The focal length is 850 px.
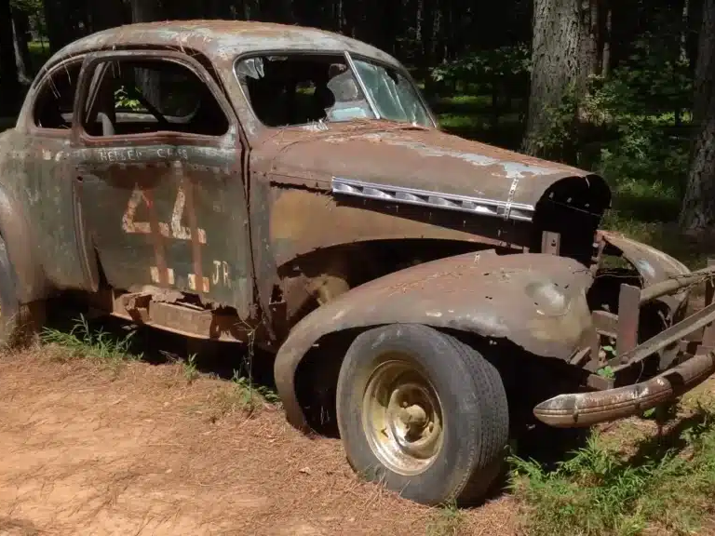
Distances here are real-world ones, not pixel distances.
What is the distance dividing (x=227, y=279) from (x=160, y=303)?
25.6 inches

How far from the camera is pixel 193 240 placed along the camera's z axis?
16.2ft

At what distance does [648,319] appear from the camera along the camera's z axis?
4.72 metres

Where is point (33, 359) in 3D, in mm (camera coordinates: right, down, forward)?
(-2234, 634, 5933)

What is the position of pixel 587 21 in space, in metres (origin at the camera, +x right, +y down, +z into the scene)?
(2.65, -2.83, 9.76)

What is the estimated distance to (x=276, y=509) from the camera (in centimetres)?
388

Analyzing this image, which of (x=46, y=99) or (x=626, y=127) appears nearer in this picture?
(x=46, y=99)

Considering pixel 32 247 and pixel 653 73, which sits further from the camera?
pixel 653 73

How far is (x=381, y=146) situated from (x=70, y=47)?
246 centimetres

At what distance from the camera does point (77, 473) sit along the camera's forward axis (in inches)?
169

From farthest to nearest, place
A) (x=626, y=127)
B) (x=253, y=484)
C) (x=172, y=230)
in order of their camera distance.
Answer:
(x=626, y=127), (x=172, y=230), (x=253, y=484)

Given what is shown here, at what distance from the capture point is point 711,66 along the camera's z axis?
8.09m

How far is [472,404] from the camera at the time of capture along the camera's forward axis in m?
3.59

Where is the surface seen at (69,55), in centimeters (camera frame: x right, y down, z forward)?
(-190, -141, 567)

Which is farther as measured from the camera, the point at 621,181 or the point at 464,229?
the point at 621,181

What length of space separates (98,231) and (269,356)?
1384 mm

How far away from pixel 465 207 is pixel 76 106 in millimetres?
2718

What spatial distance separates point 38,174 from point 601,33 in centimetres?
1411

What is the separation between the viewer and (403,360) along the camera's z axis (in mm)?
3831

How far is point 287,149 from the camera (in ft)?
15.1

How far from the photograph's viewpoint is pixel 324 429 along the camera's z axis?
4.60 metres

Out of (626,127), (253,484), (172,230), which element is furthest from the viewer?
(626,127)

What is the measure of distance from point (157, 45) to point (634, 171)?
24.7 ft
